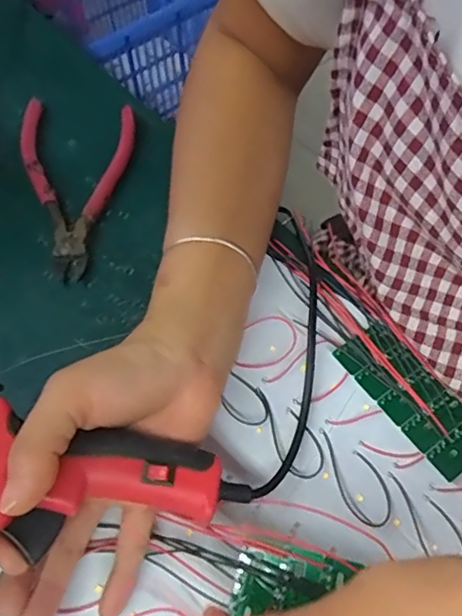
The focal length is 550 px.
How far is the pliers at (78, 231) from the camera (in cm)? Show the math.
Opposite edges: (129, 104), (64, 282)
Real span across the line of sight: about 13.7 cm
Apparent span = sqrt((129 - 64)^2 + (282 - 104)^2) = 189 px
Depth = focal length * real span / apparent span = 550 * 13.7 / 189 = 39.9 cm
